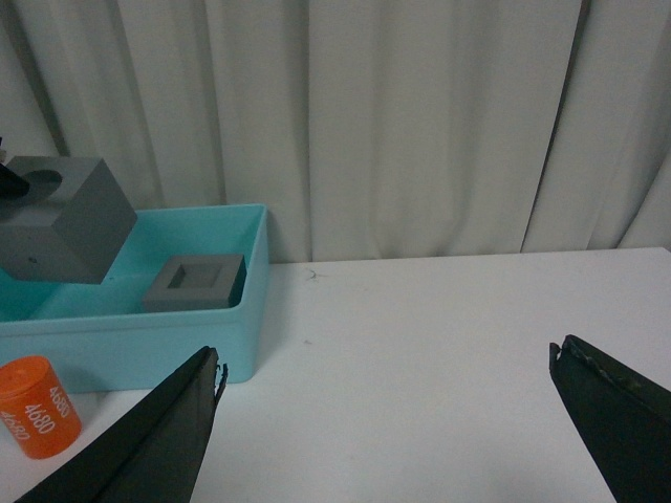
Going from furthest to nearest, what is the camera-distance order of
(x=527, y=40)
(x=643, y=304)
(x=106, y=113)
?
(x=643, y=304), (x=106, y=113), (x=527, y=40)

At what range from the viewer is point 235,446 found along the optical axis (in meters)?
0.37

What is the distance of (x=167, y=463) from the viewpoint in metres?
0.08

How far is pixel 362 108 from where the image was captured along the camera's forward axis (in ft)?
1.64

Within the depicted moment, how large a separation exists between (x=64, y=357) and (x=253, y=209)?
0.28 meters

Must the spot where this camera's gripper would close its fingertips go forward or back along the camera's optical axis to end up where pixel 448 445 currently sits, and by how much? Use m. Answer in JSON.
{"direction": "forward", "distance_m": 0.268}

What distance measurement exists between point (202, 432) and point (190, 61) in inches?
19.04

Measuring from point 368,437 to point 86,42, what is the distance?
0.51 metres

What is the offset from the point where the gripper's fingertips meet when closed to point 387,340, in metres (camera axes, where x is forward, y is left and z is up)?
(0.387, -0.051, -0.075)

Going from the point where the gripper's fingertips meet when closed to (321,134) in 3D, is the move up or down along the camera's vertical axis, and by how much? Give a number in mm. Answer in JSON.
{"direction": "up", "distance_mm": 173}

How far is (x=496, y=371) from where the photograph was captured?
44.2cm

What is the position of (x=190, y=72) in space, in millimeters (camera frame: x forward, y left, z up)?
(479, 169, 212)

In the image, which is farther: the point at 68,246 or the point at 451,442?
the point at 451,442

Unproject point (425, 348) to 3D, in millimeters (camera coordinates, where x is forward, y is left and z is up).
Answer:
(473, -100, -104)

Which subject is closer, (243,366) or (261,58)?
(243,366)

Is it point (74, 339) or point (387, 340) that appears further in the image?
point (387, 340)

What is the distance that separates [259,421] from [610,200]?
0.57 m

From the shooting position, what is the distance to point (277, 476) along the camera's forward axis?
0.35 metres

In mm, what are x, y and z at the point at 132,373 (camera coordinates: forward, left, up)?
(411, 202, -116)

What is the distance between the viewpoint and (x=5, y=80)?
1.557 ft

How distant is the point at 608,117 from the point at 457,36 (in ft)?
0.71

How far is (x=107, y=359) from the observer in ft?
1.30

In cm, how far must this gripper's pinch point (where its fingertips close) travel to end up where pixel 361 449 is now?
30.6

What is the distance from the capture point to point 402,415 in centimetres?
39.7

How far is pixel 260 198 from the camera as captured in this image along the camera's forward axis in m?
0.57

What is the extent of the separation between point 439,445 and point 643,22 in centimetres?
49.6

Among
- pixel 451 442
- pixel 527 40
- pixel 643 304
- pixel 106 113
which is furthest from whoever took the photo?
pixel 643 304
